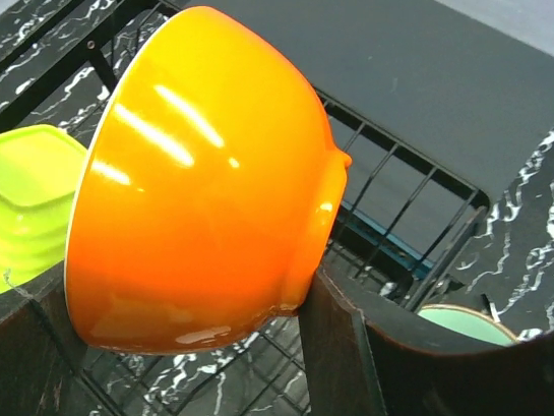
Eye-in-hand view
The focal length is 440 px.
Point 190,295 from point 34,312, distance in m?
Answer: 0.035 metres.
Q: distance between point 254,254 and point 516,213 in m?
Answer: 0.468 metres.
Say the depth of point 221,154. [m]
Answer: 0.102 metres.
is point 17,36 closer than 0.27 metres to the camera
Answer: Nope.
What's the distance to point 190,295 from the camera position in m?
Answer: 0.106 metres.
